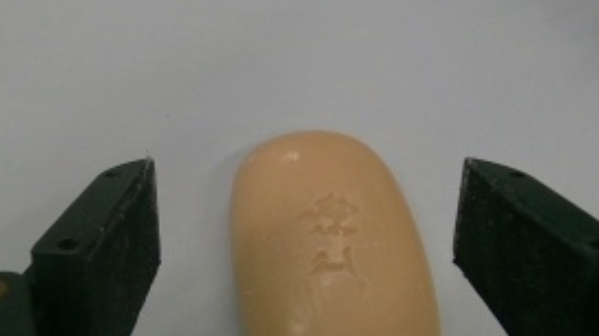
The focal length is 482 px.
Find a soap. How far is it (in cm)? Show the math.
Location: (334, 282)
Edge pixels: (236, 299), (427, 261)
Span in pixels = √((427 − 236)² + (299 − 261)²) = 195 px
True span ≈ 5.6 cm
Distance = focal length × true span ÷ span in pixels = 482 × 5.6 ÷ 195 = 13.8 cm
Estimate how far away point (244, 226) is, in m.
0.145
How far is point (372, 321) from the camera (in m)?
0.126
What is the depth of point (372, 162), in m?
0.155
